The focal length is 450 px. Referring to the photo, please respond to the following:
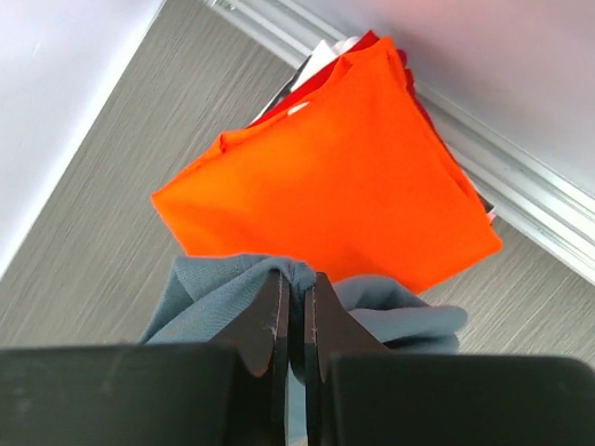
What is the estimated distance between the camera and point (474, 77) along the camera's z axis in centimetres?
36.3

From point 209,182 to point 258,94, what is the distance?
0.491 feet

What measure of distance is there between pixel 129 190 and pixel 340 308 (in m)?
0.520

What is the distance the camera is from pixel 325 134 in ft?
1.216

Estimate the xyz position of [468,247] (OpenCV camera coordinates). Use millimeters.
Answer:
(129, 19, 334)

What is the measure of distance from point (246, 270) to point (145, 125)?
1.533 feet

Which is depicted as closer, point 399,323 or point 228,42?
point 399,323

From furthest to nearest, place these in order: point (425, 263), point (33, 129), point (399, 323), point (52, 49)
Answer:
point (33, 129) > point (52, 49) > point (425, 263) > point (399, 323)

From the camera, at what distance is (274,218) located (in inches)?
15.28

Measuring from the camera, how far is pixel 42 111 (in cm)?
55.1

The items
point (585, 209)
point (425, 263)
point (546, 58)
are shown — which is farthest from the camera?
point (585, 209)

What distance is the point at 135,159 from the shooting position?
57.1cm

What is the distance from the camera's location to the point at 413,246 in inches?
13.48

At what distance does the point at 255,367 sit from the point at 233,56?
0.508m

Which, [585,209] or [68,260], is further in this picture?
[68,260]

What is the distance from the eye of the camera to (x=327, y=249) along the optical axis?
1.199 ft

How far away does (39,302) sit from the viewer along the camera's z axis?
0.624 metres

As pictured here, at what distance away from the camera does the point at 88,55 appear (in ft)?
1.802

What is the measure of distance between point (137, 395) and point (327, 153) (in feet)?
1.133

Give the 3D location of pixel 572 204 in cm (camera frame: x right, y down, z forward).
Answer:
(25.5, -1.7, 40.6)

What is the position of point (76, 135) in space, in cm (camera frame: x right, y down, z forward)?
(-29.6, -11.7, 60.3)

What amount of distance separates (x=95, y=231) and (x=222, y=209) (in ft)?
0.880
